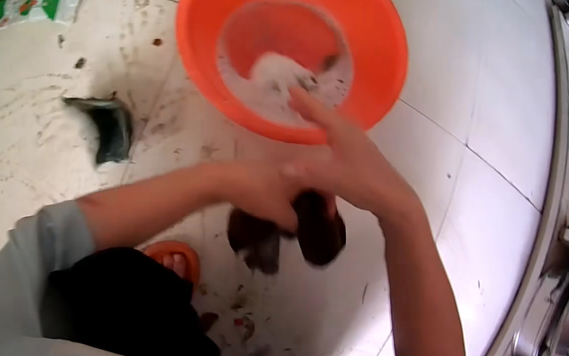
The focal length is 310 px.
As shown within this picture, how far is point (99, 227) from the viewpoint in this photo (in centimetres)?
21.1

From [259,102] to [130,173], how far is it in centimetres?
24.6

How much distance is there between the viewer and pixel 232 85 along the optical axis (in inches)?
19.11

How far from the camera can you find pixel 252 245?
1.217 ft

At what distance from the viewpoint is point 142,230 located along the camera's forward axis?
23.9 cm

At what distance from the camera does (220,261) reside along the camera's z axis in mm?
495

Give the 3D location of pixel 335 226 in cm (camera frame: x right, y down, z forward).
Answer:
(5.7, 5.2, 33.7)

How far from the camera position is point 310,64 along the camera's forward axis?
53.4cm

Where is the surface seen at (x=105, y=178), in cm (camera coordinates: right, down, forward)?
(-30.4, -0.2, 46.3)

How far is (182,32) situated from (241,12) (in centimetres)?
19.1

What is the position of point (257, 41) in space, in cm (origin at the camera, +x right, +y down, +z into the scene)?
(-4.0, -24.8, 52.0)

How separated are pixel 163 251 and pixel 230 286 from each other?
5.07 inches

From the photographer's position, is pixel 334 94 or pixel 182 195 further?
pixel 334 94

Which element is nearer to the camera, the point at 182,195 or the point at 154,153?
the point at 182,195

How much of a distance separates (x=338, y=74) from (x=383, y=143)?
0.161 metres

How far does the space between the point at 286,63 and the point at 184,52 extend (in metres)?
0.183

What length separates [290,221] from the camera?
31.0 centimetres

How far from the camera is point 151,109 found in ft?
1.543

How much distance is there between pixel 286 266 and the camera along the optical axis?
0.517 metres

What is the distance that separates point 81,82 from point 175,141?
214 millimetres
